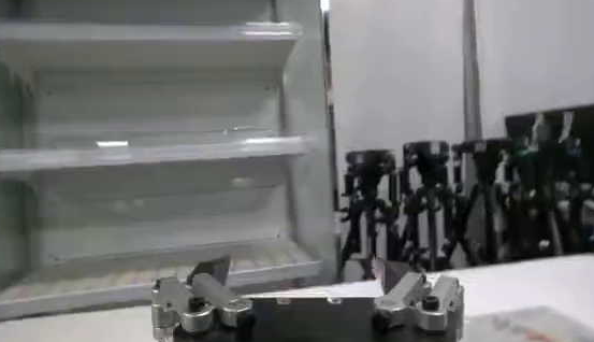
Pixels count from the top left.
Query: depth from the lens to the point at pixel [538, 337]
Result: 0.45 m
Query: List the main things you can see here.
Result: Empty shelves, black tripods, a gripper, a white surface
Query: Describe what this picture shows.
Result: A robot gripper is held in front of an empty white shelving unit, with a row of black tripods standing to the right.
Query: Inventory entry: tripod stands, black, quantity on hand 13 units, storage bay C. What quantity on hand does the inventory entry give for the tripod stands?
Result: 13 units
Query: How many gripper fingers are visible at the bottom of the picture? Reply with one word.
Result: Two
